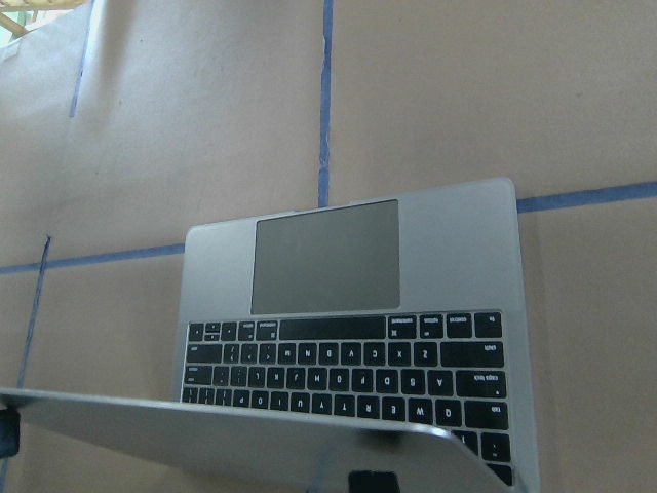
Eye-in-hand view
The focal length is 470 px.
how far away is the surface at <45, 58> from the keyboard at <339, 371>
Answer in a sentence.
They're about 69.3 centimeters apart.
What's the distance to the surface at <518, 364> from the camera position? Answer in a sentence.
The surface at <518, 364> sits about 29.8 centimeters away.
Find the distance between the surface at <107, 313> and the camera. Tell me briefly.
50.9 centimeters or so.
